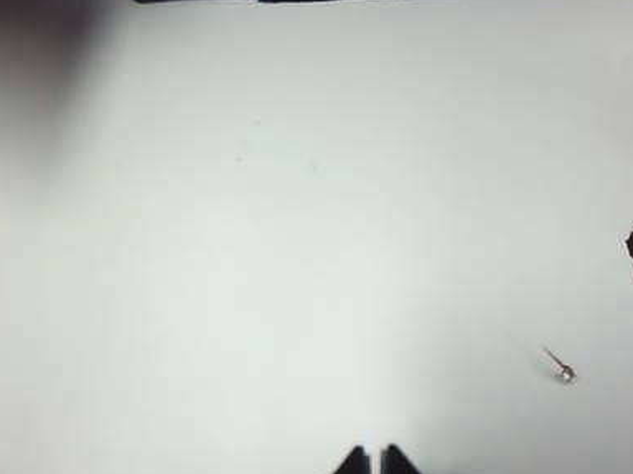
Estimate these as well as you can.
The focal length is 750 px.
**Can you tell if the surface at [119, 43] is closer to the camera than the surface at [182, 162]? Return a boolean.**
False

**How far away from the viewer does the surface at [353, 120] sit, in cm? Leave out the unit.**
24.5

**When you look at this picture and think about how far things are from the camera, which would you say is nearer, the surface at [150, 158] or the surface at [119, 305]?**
surface at [119, 305]

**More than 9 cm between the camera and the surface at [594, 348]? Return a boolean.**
True

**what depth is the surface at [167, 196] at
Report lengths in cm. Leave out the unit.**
22.6

